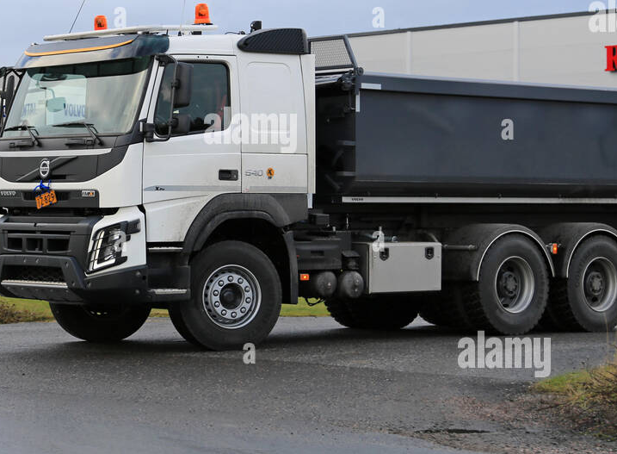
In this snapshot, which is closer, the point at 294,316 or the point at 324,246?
the point at 324,246

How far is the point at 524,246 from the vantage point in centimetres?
1540

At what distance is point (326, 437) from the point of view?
8435 millimetres

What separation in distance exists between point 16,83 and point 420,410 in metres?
6.07

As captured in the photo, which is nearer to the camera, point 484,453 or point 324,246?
point 484,453

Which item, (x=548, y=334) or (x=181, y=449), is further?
(x=548, y=334)

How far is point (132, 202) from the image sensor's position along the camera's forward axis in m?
12.1

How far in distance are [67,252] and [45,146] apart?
3.92 ft

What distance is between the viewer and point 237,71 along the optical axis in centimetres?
1299

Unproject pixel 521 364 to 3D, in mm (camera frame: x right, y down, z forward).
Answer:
(2087, 1350, 12696)

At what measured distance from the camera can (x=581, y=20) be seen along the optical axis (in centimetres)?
3899

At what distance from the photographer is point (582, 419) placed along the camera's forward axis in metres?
9.44

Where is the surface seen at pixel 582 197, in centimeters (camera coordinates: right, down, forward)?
(347, -38, 1633)

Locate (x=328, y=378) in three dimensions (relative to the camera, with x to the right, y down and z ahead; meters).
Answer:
(0.17, 1.34, 11.40)

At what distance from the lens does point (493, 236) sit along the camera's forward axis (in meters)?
15.1

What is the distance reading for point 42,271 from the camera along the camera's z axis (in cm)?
1249

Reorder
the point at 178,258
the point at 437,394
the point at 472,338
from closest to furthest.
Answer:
the point at 437,394 → the point at 178,258 → the point at 472,338

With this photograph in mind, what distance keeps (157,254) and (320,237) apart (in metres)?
2.30

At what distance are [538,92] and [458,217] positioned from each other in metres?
1.81

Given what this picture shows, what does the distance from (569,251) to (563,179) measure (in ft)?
2.89

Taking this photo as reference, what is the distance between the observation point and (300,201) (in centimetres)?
1357

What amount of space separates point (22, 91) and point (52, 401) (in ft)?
15.0

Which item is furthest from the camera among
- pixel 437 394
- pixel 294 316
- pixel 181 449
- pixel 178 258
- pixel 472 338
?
pixel 294 316
